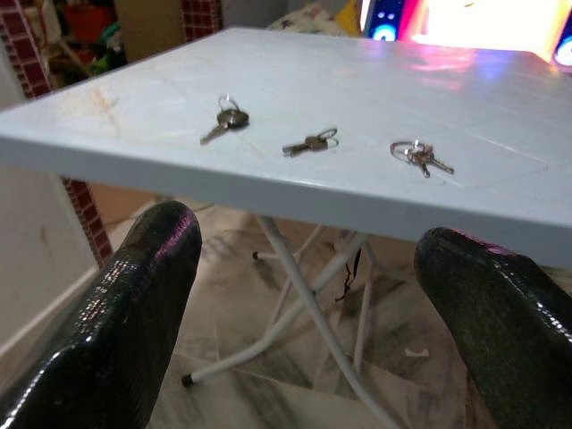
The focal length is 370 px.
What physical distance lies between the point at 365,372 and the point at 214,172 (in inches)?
31.02

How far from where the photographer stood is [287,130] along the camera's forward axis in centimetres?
42.4

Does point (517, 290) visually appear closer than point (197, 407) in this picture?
Yes

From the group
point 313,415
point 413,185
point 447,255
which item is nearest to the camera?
point 447,255

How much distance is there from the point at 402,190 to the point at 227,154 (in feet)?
0.587

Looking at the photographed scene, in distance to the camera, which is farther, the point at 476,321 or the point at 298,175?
the point at 298,175

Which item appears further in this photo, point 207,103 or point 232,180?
point 207,103

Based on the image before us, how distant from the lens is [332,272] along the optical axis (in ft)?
2.180

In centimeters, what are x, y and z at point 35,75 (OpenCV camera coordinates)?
(-60.5, -32.3, 86.1)

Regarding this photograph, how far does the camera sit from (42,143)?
1.352 feet

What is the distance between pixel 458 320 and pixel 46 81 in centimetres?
107.7

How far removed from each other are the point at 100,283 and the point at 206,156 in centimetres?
32.3

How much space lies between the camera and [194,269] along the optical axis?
0.099 meters

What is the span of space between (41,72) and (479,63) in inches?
40.19

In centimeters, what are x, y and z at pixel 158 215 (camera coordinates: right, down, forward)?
(-3.2, 0.1, 9.0)

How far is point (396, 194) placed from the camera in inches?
12.21

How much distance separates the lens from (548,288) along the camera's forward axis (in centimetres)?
6.6

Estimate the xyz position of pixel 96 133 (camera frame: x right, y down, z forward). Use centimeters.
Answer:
(-22.9, -9.2, 42.8)

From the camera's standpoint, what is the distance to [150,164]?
1.233ft

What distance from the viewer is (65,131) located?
0.434 meters

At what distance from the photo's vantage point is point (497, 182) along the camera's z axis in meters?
0.323

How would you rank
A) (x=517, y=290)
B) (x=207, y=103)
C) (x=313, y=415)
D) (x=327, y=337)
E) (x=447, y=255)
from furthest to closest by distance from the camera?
1. (x=313, y=415)
2. (x=327, y=337)
3. (x=207, y=103)
4. (x=447, y=255)
5. (x=517, y=290)

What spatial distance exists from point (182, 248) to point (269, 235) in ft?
1.756
